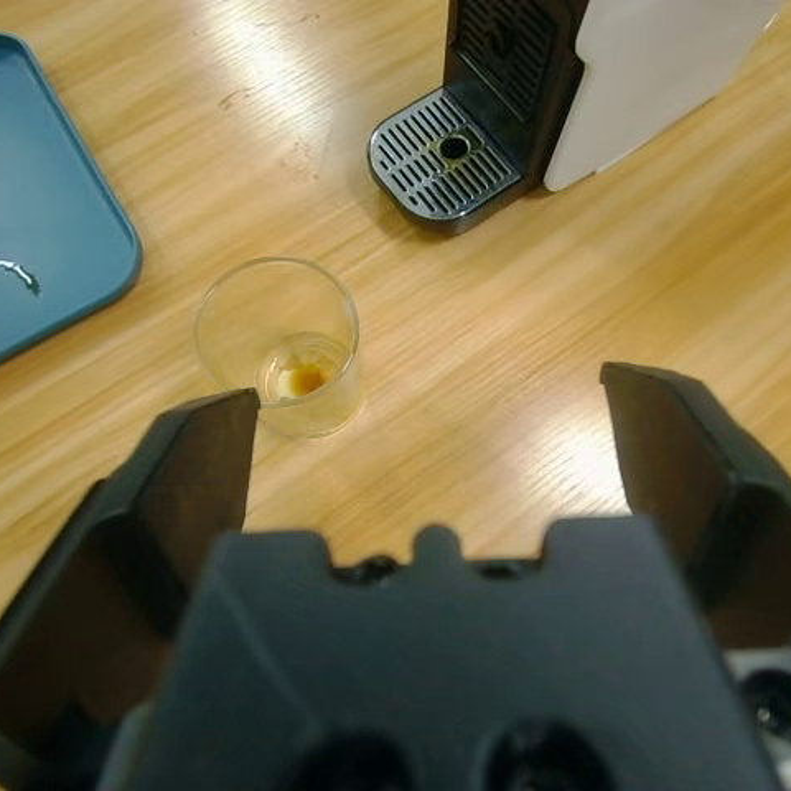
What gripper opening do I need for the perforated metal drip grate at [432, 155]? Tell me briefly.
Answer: About 3.3 inches across.
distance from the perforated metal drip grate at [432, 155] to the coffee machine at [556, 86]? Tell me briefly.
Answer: Estimated: 3.5 inches.
